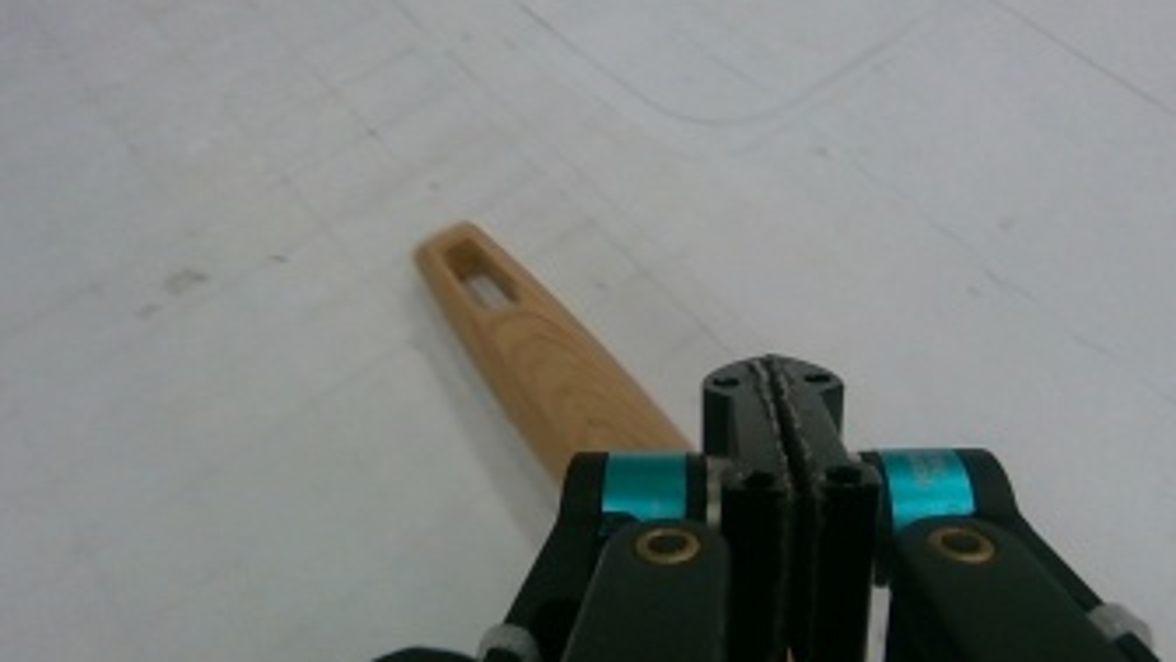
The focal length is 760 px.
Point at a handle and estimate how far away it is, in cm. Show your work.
Pixel: (533, 352)
Edges: (495, 397), (580, 324)
Size in pixels = √((580 − 495)² + (397 − 324)²) = 112 px
Real size ≈ 2.3 cm
Depth = focal length × real size ÷ size in pixels = 760 × 2.3 ÷ 112 = 15.6 cm
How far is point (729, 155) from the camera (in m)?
0.18
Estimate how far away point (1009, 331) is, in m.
0.16
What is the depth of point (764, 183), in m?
0.18
